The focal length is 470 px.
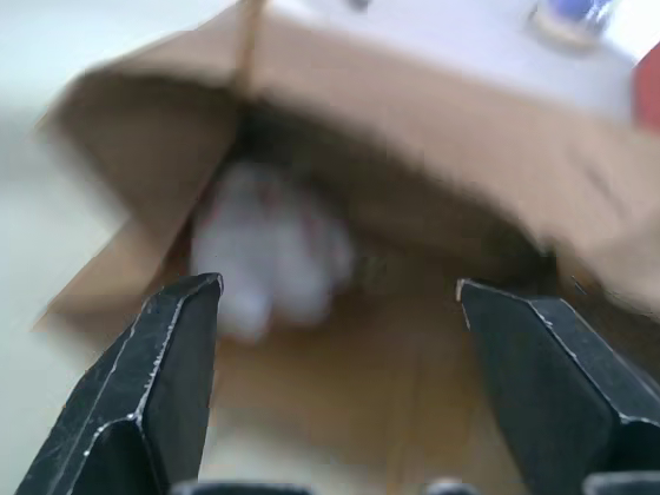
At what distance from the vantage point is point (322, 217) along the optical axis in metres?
0.19

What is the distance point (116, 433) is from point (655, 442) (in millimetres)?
66

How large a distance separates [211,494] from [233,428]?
127 millimetres

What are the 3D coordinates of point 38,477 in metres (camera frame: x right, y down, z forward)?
(-0.034, 0.027, 0.053)

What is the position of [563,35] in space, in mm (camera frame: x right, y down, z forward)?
(276, -250, 555)

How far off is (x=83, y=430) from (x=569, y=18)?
63.7 centimetres

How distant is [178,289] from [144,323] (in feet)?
0.04

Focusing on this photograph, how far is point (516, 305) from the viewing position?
0.08m

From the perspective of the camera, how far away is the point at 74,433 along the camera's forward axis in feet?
0.18

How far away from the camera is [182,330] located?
71 mm

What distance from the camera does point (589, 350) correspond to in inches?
2.69

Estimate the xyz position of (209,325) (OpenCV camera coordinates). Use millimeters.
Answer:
(-23, 15, 87)

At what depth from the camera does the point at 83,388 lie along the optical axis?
60 millimetres

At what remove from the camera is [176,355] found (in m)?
0.07

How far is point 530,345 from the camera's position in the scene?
0.250 feet

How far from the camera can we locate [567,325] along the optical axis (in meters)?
0.07

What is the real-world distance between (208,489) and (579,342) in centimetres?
5.5
